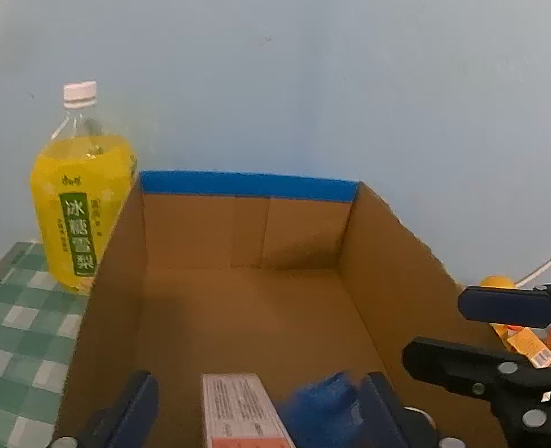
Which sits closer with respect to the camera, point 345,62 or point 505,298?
point 505,298

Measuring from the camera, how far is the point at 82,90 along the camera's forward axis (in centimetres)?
24.3

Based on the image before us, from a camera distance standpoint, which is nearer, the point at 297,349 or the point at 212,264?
the point at 297,349

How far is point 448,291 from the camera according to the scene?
0.215 metres

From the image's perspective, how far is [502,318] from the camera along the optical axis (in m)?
0.148

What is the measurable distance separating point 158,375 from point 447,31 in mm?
415

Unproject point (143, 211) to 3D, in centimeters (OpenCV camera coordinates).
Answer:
(-12.7, -1.5, 32.5)

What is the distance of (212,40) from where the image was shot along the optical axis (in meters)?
0.297

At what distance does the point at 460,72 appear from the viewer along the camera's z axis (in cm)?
30.8

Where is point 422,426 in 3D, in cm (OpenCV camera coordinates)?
(4.1, 5.3, 7.8)

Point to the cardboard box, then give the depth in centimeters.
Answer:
(259,309), 32.7 centimeters

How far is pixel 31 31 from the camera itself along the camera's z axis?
0.270 metres

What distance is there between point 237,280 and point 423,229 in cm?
22.3

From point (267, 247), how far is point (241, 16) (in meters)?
0.238

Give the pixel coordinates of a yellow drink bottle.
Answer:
[80, 207]

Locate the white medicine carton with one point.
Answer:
(257, 446)

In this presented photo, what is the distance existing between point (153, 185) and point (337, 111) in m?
0.190

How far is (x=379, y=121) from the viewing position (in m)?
0.335

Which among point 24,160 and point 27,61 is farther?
point 24,160

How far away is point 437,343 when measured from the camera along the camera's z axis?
121mm
